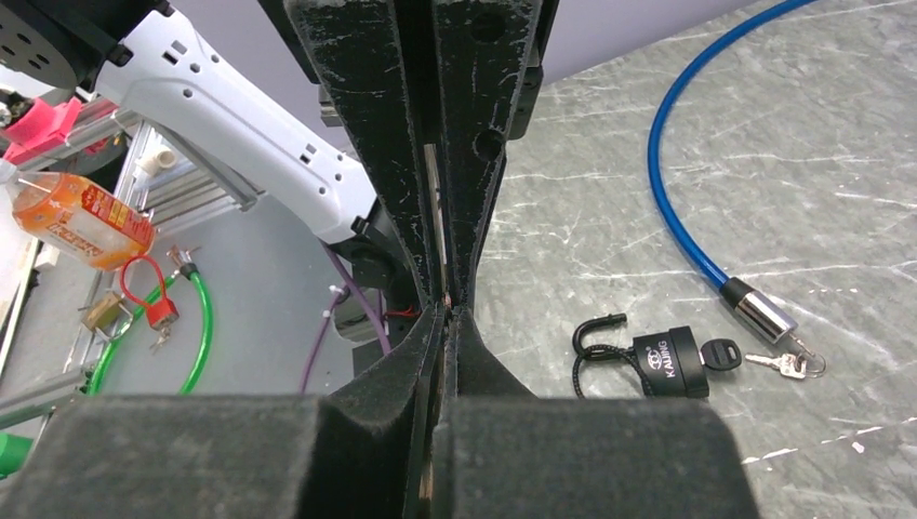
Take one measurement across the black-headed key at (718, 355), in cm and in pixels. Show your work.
Actual size ~ 2.9 cm
Edge pixels: (703, 359), (740, 350)
Size in pixels = sqrt((740 - 703)**2 + (359 - 350)**2) = 38 px
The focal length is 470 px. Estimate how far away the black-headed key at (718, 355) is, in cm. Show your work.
Depth = focal length * actual size / size in pixels = 470 * 2.9 / 38 = 35.9 cm
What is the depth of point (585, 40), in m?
0.639
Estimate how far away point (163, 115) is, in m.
0.315
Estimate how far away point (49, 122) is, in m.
1.037
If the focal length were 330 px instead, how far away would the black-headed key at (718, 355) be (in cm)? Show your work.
Depth = focal length * actual size / size in pixels = 330 * 2.9 / 38 = 25.2 cm
